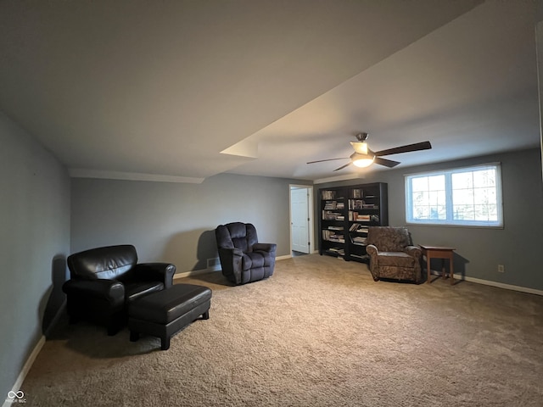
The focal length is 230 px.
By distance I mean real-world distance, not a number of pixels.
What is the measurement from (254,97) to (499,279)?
4.87m

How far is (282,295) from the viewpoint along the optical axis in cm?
356

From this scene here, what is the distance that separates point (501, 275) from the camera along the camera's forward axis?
12.4ft

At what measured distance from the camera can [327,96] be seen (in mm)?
1840

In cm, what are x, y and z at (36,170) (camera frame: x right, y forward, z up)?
(-221, 218, 31)

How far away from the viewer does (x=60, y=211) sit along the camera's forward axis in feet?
10.1

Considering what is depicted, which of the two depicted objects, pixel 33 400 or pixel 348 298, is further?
pixel 348 298

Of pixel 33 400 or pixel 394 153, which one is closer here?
pixel 33 400

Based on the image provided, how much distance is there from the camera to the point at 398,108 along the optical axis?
2.06 metres

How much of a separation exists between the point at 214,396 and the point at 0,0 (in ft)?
7.31

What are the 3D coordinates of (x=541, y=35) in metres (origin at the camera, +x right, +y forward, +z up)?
(0.91, 0.78, 0.57)

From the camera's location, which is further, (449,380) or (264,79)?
(449,380)

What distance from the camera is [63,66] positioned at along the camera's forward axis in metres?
1.07

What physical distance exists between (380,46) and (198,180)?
4.33m

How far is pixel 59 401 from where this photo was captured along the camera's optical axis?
63.0 inches

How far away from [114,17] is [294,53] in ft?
2.24

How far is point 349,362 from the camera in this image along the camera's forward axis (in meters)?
1.99

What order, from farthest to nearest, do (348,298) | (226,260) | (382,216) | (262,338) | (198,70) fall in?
(382,216)
(226,260)
(348,298)
(262,338)
(198,70)

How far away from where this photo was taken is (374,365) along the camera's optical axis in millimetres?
1948

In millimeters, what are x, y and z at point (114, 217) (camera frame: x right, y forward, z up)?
(-2689, 3979, -239)

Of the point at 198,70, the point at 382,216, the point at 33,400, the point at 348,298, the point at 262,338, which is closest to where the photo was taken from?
the point at 198,70

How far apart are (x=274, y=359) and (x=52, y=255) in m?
2.76

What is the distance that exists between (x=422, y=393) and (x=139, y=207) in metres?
4.51
